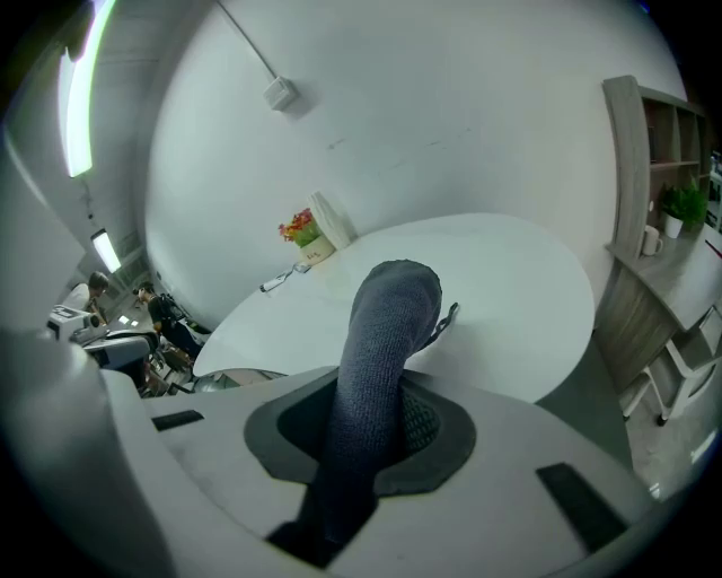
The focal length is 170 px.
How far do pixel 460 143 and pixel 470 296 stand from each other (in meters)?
0.47

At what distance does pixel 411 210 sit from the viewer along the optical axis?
52.4 centimetres

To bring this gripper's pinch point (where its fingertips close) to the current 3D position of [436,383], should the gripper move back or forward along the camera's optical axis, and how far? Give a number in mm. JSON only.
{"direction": "back", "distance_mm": 30}

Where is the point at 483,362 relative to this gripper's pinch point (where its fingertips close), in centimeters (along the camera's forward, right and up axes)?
(1.3, 10.8, -1.3)

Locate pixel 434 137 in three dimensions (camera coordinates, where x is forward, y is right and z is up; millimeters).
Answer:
(370, 200, 415)

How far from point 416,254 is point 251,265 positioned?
100.3 cm

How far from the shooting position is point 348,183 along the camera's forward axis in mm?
522

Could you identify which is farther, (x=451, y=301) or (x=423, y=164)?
(x=423, y=164)

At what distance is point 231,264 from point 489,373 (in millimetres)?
1349

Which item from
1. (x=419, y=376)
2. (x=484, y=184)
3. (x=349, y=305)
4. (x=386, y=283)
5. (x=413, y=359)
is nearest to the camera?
(x=419, y=376)

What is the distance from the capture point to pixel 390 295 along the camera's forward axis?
10.2cm

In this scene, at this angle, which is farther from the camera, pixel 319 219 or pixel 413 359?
pixel 319 219

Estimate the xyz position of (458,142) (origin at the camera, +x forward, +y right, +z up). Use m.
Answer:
(0.360, 0.266, 0.399)

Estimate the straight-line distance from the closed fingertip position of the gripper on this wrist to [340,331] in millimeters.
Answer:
144

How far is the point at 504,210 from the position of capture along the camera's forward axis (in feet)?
1.40

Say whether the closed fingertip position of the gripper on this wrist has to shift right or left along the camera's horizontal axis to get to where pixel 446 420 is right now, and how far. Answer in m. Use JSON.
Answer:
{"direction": "right", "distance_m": 0.038}

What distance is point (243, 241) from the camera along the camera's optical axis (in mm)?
823

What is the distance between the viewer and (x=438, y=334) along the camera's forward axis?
163 mm

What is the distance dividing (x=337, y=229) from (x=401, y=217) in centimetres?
21.8

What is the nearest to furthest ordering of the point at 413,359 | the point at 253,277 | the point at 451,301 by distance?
the point at 413,359 → the point at 451,301 → the point at 253,277

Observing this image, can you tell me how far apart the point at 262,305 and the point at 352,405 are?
0.63 meters

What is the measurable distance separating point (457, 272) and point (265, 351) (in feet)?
1.21

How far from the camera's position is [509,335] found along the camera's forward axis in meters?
0.12

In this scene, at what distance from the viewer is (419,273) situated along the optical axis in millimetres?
113

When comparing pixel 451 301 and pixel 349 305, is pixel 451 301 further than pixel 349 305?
No

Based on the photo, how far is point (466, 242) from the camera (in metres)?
0.27

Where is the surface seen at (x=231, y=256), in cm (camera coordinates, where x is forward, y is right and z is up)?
(94.1, -85.4, 18.2)
